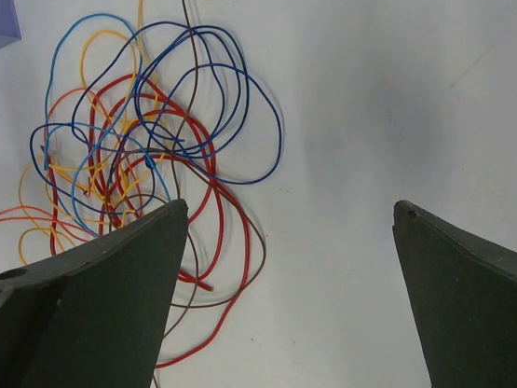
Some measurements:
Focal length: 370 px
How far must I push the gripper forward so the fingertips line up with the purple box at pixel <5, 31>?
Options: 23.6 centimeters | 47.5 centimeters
23.6 centimeters
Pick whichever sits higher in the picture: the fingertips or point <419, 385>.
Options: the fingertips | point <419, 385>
the fingertips
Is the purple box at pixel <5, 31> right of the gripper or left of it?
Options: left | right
left
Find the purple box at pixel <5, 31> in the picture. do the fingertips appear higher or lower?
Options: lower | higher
lower
